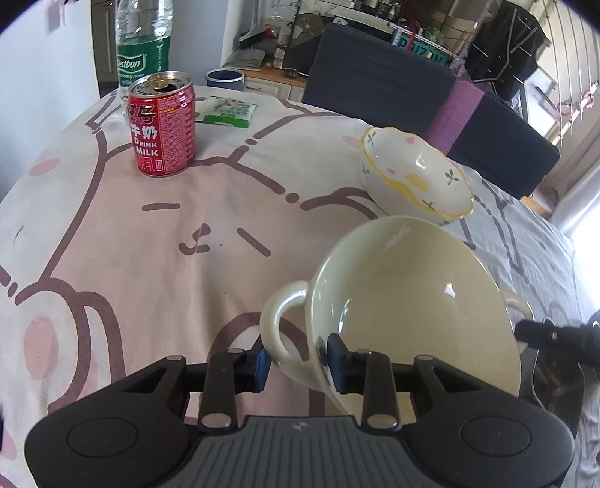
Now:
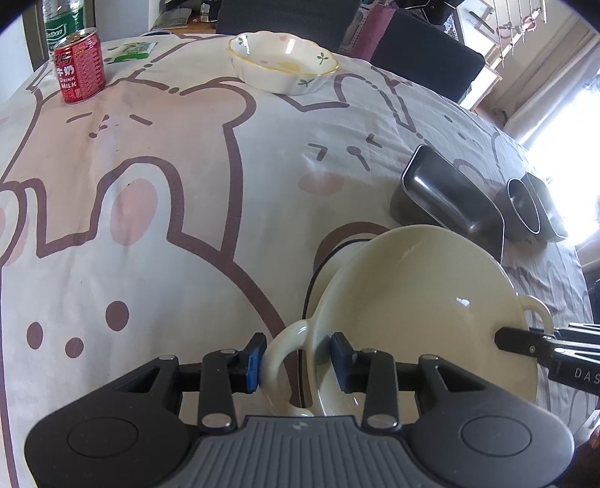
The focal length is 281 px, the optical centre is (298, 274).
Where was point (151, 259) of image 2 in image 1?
hidden
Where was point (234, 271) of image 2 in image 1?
hidden
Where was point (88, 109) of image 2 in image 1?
[174, 197]
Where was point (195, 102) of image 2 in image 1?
[323, 227]
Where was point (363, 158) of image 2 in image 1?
hidden
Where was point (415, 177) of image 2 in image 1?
hidden
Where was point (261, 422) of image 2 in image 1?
on the gripper
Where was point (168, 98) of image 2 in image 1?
[286, 211]
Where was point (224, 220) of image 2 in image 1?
hidden
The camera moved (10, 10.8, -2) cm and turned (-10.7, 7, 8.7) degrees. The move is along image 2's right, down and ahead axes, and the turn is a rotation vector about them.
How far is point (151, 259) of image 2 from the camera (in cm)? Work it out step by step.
Match in image 1: hidden, so can't triangulate
Estimated depth: about 19.0 cm
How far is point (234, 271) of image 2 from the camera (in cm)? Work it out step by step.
Match in image 1: hidden, so can't triangulate
Estimated depth: about 20.5 cm
